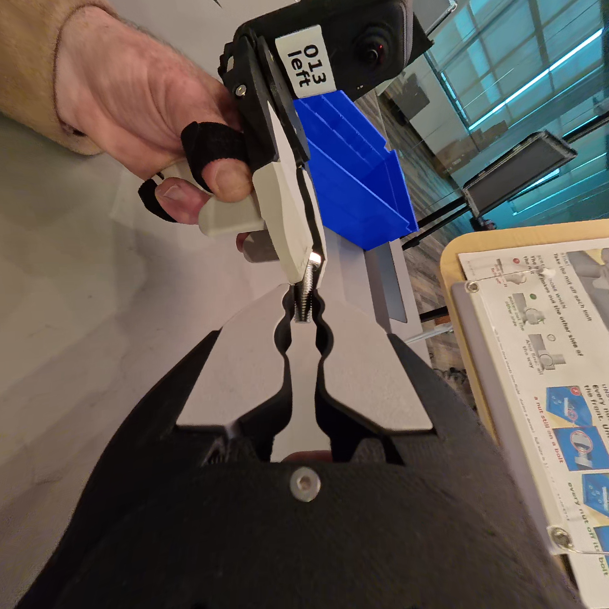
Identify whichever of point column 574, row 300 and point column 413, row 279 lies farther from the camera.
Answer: Point column 413, row 279
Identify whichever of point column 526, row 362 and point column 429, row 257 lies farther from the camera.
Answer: Point column 429, row 257
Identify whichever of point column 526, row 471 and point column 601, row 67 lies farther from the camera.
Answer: Point column 601, row 67
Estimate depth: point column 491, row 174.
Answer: 110.1 cm
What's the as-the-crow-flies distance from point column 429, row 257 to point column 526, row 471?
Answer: 354.5 cm
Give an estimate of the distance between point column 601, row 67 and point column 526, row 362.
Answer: 744.4 cm
